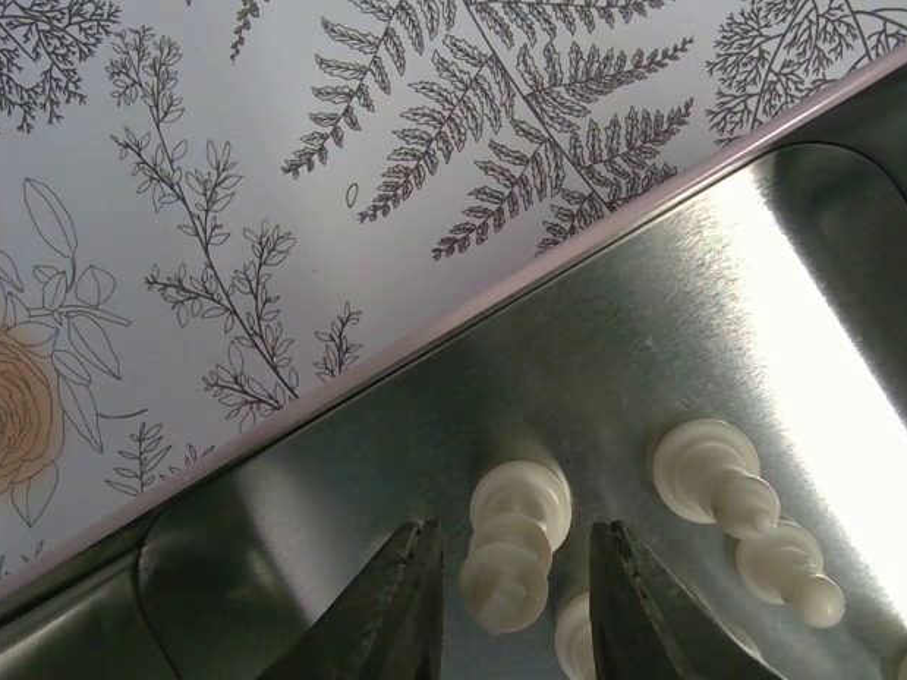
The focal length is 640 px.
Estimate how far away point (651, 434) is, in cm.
12.8
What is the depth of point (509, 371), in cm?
13.0
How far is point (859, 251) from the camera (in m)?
0.12
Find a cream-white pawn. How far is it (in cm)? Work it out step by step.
Position in the image: (712, 488)
Opposite edges: (685, 424), (738, 538)
Apparent size = √((738 − 685)² + (538 − 424)²) = 126 px
Real size ≈ 2.2 cm
Depth = focal length × real size / apparent size = 640 × 2.2 / 126 = 11.2 cm
